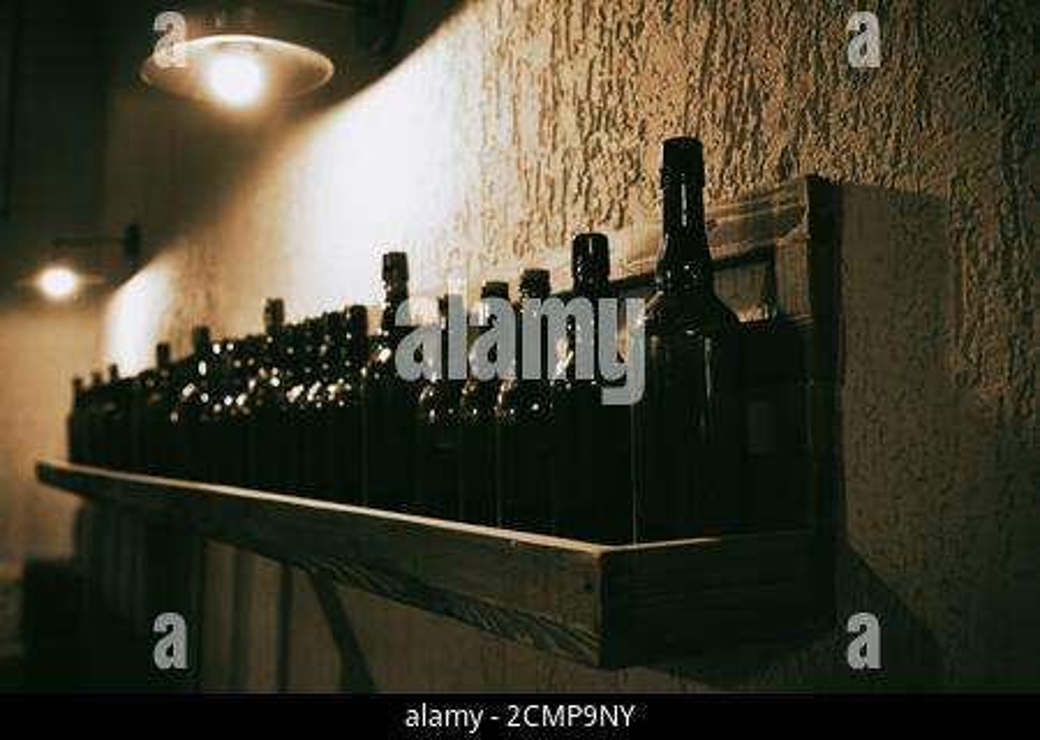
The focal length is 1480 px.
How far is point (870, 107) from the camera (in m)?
1.398
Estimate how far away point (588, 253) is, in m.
1.460
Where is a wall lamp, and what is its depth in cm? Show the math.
Position in the image: (72, 269)
Opposite edges: (33, 285), (139, 232)
Size in pixels = sqrt((139 - 33)**2 + (285 - 232)**2) = 119 px
True size ~ 31.2 cm
Depth = focal length * true size / size in pixels = 1480 * 31.2 / 119 = 388.0 cm
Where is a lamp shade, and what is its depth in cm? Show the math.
Position in the image: (236, 70)
Opposite edges: (142, 70), (331, 70)
Size in pixels = 331 - 142 = 189 px
True size ~ 26.0 cm
Depth = focal length * true size / size in pixels = 1480 * 26.0 / 189 = 203.6 cm
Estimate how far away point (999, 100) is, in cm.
129.7
